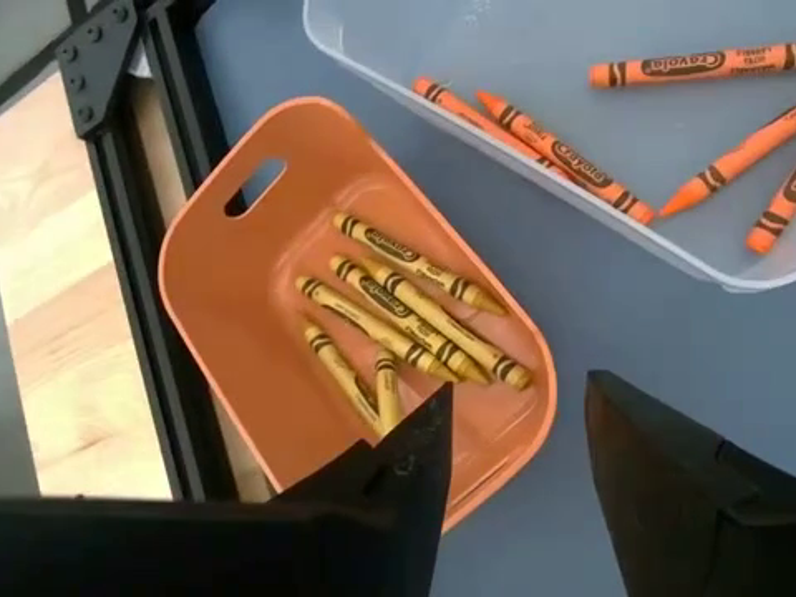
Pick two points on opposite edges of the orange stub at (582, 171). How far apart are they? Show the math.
True size ≈ 9.0 cm
Opposite edges: (478, 94), (649, 220)
Size in the image = √((649 − 478)² + (220 − 94)²) = 212 px
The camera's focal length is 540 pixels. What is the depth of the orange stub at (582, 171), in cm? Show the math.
Distance from the camera = focal length × true size ÷ size in the image = 540 × 9.0 ÷ 212 = 22.9 cm
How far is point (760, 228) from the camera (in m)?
0.19
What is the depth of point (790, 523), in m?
0.05
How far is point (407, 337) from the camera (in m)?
0.23
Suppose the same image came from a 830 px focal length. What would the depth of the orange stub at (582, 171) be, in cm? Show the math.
Distance from the camera = focal length × true size ÷ size in the image = 830 × 9.0 ÷ 212 = 35.2 cm
